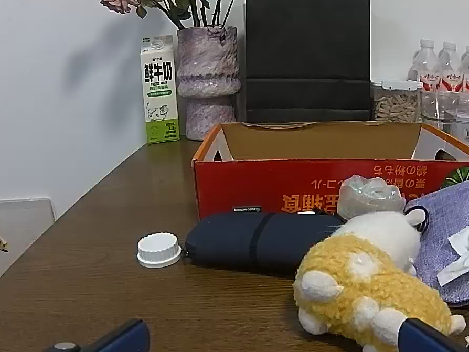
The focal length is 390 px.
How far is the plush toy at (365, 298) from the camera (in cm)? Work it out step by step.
Actual size ≈ 8.0 cm
Edges: (300, 322), (419, 279)
Apparent size = √((419 - 300)² + (322 - 279)²) = 127 px
Depth = focal length × actual size / apparent size = 390 × 8.0 / 127 = 24.6 cm
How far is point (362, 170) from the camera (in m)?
0.392
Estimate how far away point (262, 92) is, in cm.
78.1
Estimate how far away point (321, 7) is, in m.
0.709
